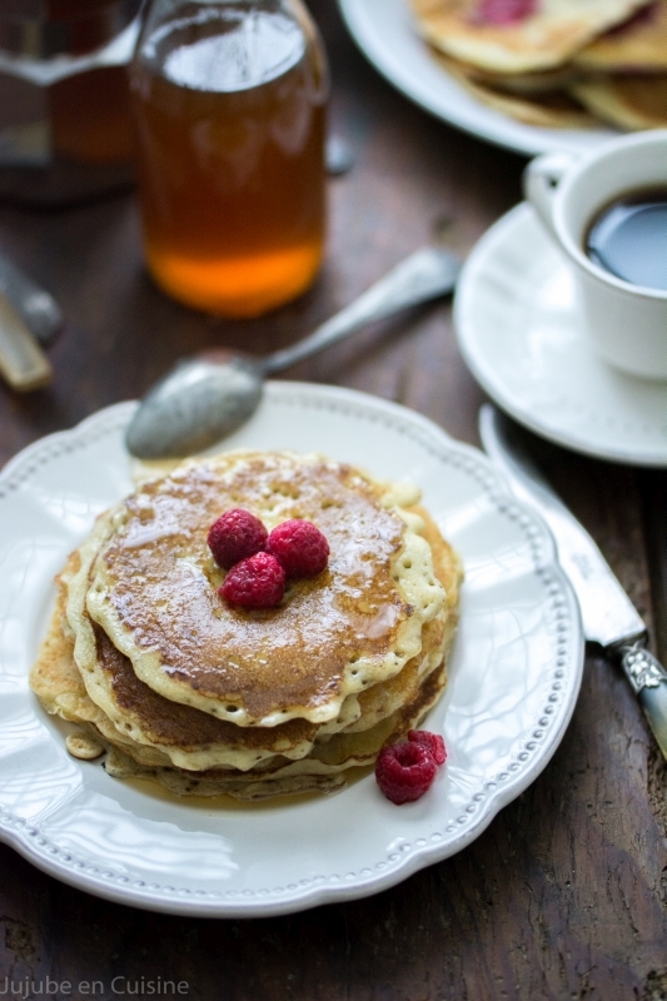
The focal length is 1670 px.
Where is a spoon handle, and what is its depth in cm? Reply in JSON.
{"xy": [377, 304], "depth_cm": 64.5}
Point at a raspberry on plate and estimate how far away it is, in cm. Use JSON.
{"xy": [404, 771], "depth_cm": 47.1}
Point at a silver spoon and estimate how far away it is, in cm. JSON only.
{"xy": [240, 378], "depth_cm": 59.6}
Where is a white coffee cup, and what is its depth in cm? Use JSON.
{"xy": [570, 224], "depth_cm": 59.4}
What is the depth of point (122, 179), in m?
0.702
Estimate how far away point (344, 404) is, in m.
0.580
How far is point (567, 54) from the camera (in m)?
0.679
